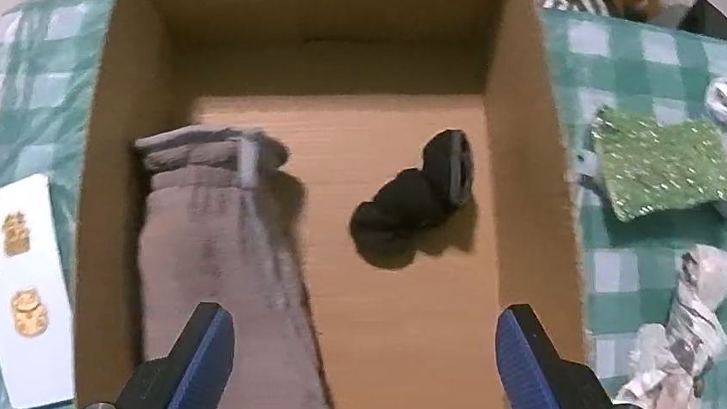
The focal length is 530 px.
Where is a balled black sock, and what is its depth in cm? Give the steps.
Pixel: (416, 207)
Endpoints: (398, 174), (444, 223)
Size in the image = √((444 − 398)² + (223 − 174)²) = 67 px
True size ≈ 4.0 cm
Distance from the camera = focal length × true size ÷ size in the image = 530 × 4.0 ÷ 67 = 31.6 cm
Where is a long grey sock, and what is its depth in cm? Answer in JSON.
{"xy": [237, 293], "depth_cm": 28.1}
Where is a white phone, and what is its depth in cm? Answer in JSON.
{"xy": [23, 293], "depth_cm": 30.6}
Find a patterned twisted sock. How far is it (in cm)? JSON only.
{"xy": [690, 327], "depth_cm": 28.8}
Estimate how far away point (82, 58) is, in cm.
36.1
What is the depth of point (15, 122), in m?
0.344
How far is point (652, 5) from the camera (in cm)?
86.9
